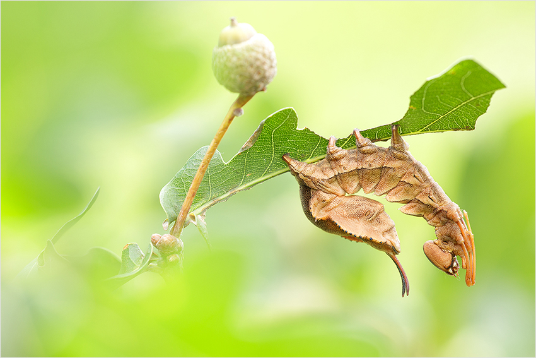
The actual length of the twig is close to 0.03 meters.
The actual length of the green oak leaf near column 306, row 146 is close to 0.08 meters.
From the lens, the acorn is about 0.09 meters away.
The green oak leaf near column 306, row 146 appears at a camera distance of 0.13 meters.
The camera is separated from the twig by 0.10 meters.
